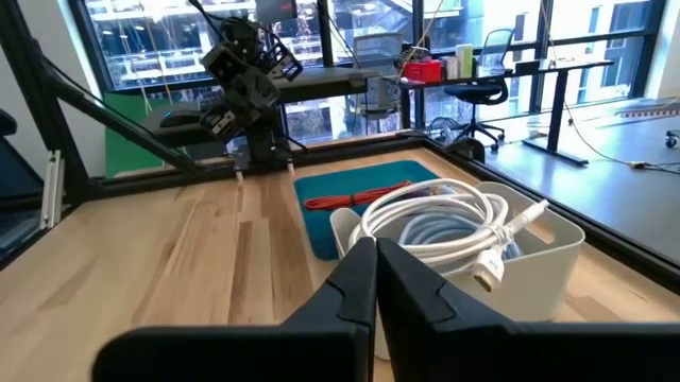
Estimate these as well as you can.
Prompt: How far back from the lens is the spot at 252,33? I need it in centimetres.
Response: 56.3 centimetres from the camera.

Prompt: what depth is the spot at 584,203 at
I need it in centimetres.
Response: Somewhere near 217.7 centimetres.

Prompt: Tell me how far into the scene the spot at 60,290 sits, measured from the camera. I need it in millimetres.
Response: The depth is 405 millimetres.

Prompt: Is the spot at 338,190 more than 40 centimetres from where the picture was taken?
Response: yes

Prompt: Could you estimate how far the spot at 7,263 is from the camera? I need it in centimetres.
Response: Roughly 47.4 centimetres from the viewpoint.

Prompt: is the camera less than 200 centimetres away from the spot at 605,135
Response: no

